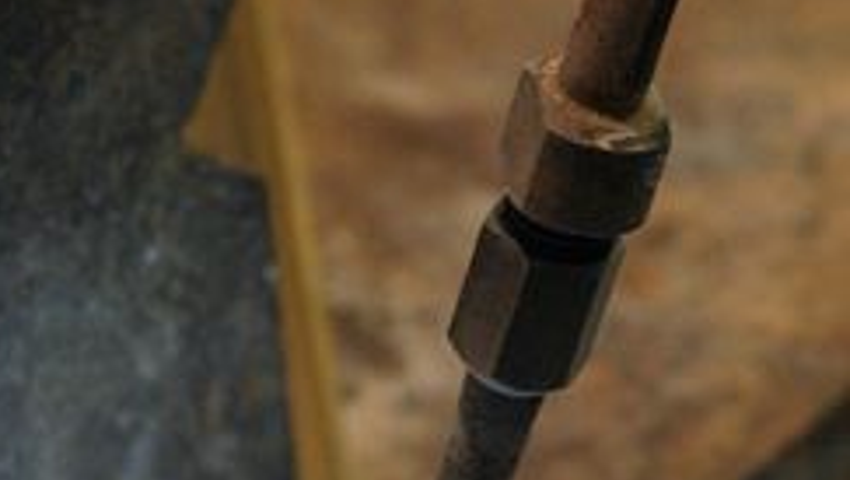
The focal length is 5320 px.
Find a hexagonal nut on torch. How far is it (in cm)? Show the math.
Position in the image: (529, 303)
Edges: (501, 390), (554, 236)
Span in the image = sqrt((554 - 501)**2 + (390 - 236)**2) = 163 px
Real span ~ 1.5 cm
Depth = focal length * real span / span in the image = 5320 * 1.5 / 163 = 49.0 cm
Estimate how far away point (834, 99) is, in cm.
74.6
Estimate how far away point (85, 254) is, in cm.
58.8
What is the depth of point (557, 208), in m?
0.491
